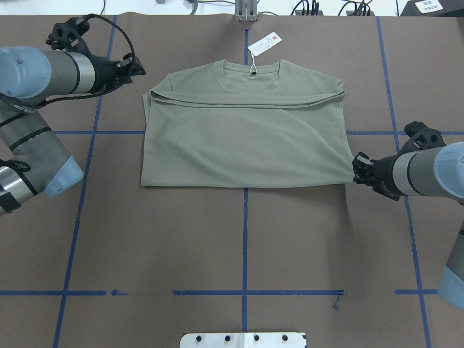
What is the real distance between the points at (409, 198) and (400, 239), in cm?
10.7
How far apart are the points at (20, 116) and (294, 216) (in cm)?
58.7
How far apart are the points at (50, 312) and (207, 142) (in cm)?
51.8
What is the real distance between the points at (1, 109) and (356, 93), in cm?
80.9
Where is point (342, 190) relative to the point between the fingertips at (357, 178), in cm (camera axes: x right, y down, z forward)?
-1.5, 3.0, 7.2
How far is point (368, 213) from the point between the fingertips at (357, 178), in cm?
10.7
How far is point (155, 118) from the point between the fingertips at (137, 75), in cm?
11.6
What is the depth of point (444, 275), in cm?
52.1
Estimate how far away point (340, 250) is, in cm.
79.3
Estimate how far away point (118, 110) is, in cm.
92.2
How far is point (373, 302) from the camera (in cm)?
75.5
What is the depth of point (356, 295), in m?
0.759
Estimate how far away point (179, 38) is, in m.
1.012
